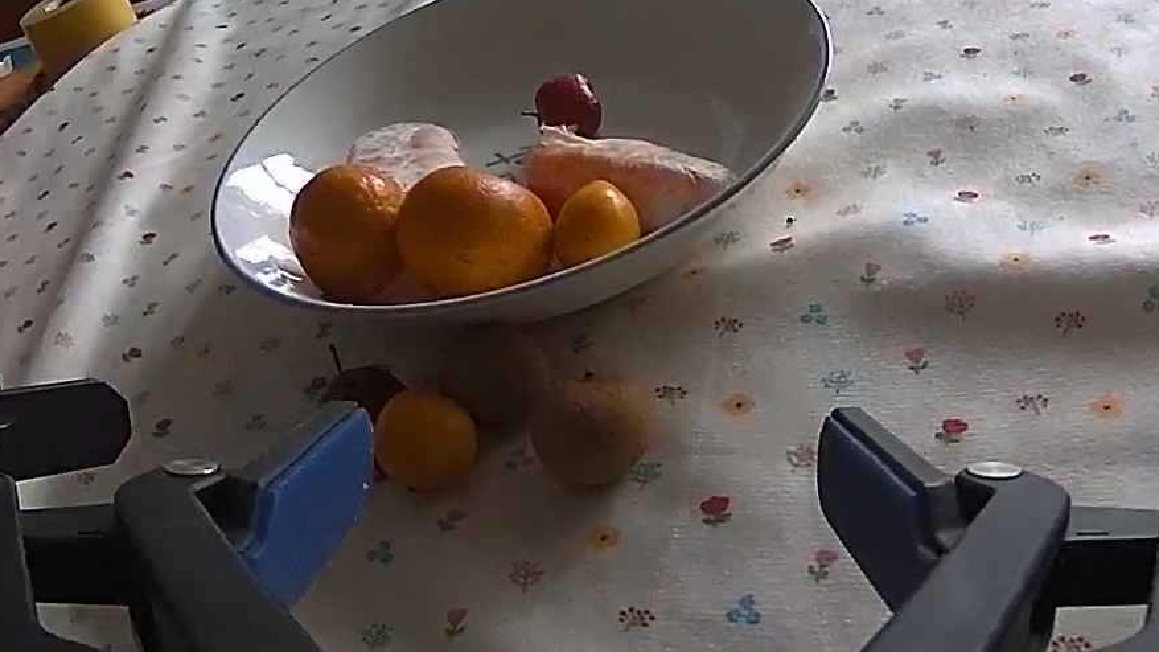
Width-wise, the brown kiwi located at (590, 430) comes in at 3 cm.
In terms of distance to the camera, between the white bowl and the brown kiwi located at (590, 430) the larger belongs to the white bowl.
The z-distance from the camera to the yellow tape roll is 60 cm.
